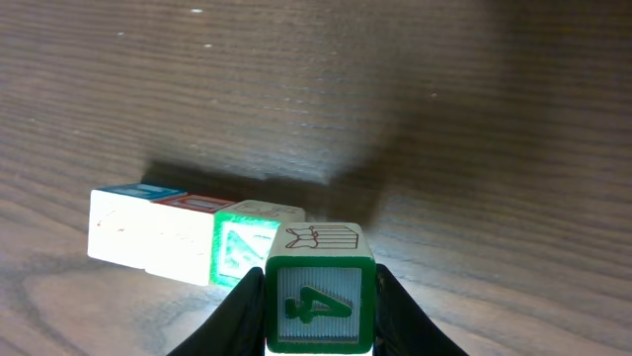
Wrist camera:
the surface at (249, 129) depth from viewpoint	0.152 meters
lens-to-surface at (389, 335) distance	0.075 meters
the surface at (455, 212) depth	0.135 meters
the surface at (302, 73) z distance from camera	0.144 meters
